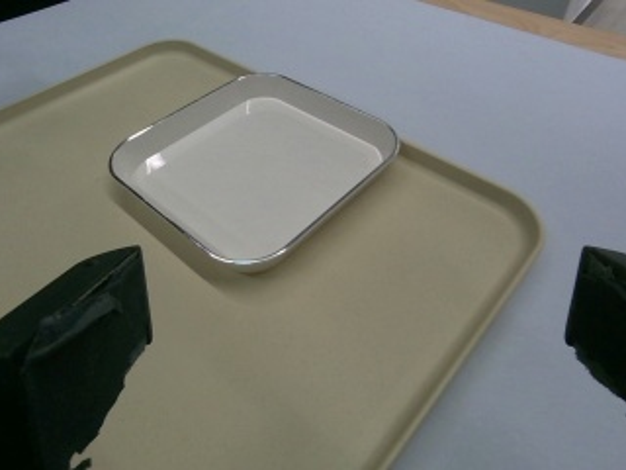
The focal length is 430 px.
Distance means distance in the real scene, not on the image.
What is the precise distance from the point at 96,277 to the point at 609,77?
1.379 ft

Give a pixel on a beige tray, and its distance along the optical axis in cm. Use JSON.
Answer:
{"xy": [2, 196], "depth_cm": 28.9}

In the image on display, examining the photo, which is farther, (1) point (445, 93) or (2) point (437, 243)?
(1) point (445, 93)

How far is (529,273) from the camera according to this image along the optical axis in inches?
8.98

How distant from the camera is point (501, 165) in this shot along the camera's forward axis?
11.23 inches

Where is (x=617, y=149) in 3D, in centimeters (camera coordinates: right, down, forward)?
(21.2, -5.9, 29.0)

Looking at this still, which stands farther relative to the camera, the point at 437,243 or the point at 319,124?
the point at 319,124

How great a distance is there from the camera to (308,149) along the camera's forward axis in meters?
0.301

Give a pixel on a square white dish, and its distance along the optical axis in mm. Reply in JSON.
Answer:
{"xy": [249, 167], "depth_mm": 293}

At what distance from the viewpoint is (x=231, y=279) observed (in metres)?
0.236

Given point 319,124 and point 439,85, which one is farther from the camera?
point 439,85

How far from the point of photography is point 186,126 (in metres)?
0.320

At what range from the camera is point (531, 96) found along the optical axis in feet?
1.098

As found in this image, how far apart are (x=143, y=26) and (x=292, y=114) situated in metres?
0.244

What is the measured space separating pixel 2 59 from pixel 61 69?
7.0 centimetres

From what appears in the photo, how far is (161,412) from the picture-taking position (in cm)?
19.2

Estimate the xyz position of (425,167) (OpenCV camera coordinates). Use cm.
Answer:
(7.4, -4.4, 27.9)

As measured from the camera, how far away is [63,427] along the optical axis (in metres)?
0.061

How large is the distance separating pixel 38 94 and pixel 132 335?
36.0 cm
